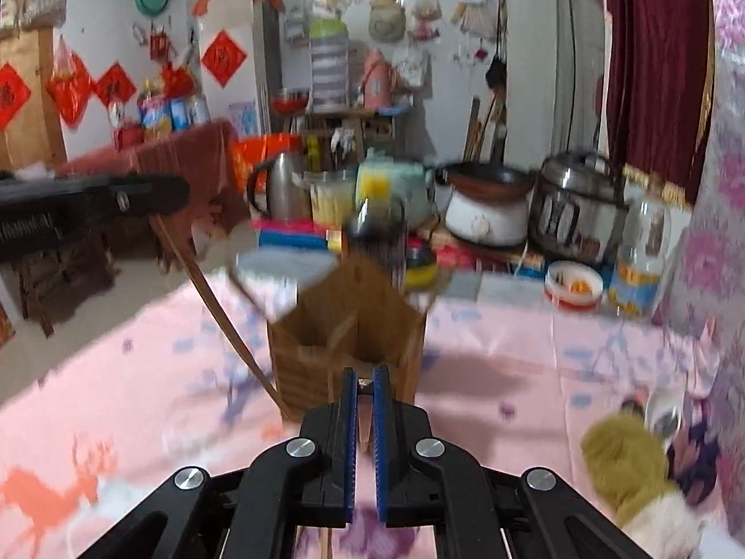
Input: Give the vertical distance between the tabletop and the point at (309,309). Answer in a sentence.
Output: Its height is 12.2 centimetres.
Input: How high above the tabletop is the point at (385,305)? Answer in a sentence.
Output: Its height is 14.3 centimetres.
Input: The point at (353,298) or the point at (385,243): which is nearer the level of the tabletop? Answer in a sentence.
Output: It's the point at (353,298).
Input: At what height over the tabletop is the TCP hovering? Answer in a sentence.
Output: I'd estimate 23.3 centimetres.
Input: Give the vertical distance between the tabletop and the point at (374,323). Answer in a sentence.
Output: Its height is 12.1 centimetres.
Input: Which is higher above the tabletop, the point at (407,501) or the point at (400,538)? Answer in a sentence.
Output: It's the point at (407,501).
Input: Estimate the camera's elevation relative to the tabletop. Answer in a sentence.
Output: It's 32.6 centimetres up.
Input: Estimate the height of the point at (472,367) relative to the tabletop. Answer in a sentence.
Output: Its height is 0.0 centimetres.
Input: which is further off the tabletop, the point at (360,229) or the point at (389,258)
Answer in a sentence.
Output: The point at (360,229) is higher.
